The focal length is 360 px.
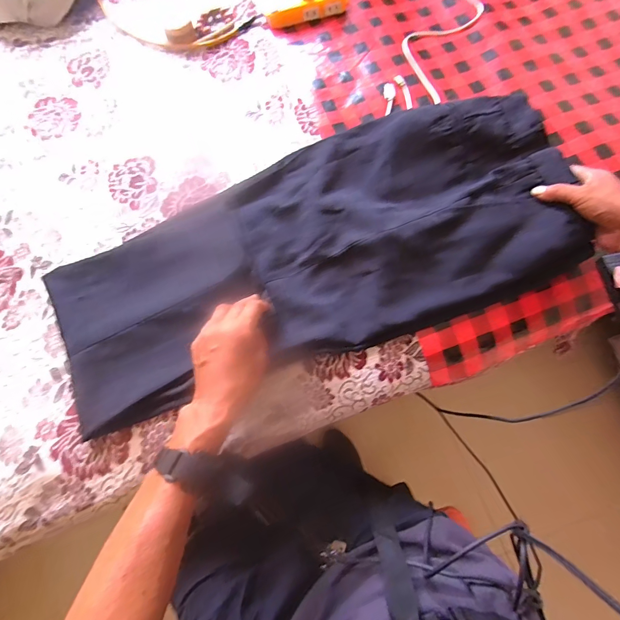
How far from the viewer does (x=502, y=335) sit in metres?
0.472

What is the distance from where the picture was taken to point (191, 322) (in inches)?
18.63

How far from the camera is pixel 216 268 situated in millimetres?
509

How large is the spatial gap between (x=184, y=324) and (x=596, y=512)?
1.302 metres

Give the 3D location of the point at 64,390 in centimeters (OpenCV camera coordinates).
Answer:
(-32.8, 10.8, 47.7)

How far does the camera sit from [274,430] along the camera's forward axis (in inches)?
17.46

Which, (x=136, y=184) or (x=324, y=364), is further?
(x=136, y=184)

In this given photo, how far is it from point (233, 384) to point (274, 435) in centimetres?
10.4

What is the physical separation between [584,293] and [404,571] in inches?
16.75

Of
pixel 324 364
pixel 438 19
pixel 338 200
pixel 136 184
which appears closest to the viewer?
pixel 324 364

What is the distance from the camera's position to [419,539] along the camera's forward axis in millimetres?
455

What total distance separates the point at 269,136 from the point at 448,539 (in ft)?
2.086

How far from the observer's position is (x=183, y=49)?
645 millimetres

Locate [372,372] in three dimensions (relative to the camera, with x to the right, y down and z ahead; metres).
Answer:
(0.081, 0.082, 0.465)

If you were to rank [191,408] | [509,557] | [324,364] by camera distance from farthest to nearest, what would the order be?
[509,557]
[324,364]
[191,408]

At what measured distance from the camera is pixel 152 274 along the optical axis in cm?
50.1

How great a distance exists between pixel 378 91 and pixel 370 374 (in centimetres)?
47.1

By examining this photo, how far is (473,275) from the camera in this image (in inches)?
18.19

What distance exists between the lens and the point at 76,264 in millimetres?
492

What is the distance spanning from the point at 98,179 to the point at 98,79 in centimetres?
22.2

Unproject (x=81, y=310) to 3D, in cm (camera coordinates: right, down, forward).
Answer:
(-30.6, 0.1, 47.7)

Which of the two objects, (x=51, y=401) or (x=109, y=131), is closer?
(x=51, y=401)

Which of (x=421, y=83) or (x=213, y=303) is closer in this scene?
(x=213, y=303)
